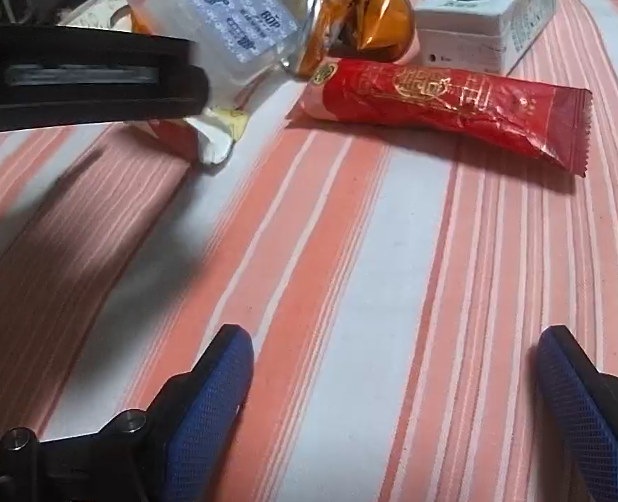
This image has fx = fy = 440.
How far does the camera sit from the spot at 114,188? The depth is 19.0 cm.
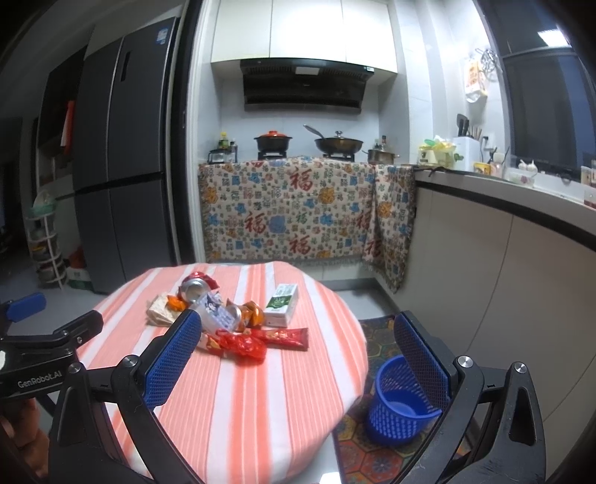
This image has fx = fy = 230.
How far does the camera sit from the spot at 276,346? The depth is 41.3 cm.
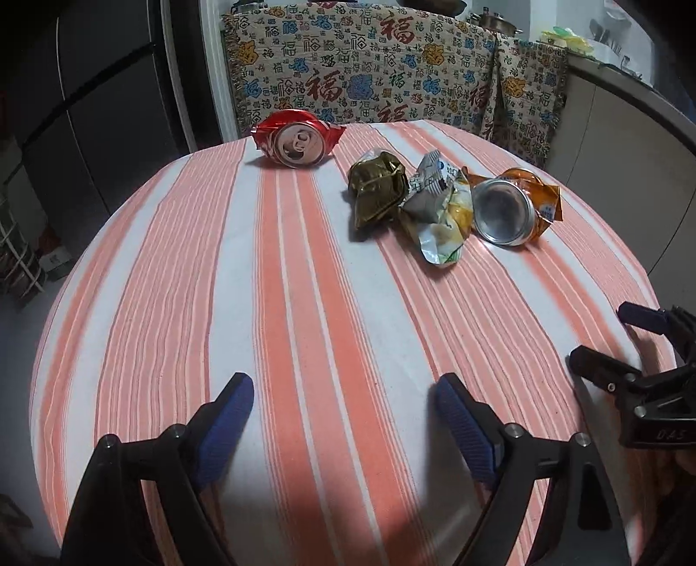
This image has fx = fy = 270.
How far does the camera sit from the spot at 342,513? The depth is 8.0 cm.
